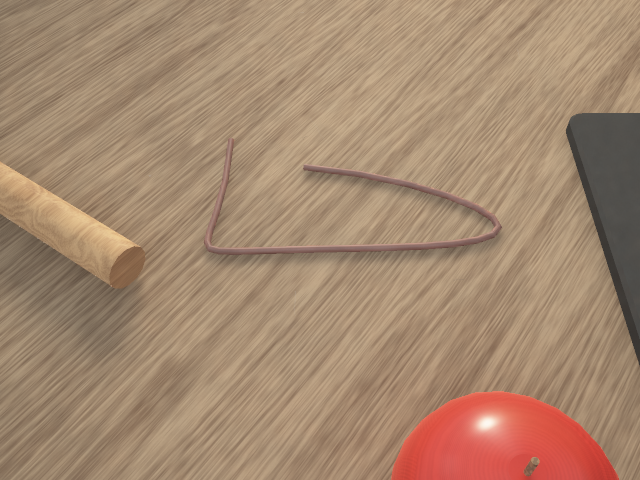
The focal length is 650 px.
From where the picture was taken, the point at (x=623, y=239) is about 35 cm away.
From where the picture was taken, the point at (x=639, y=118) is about 41 cm away.
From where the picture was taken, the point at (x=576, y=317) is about 33 cm away.
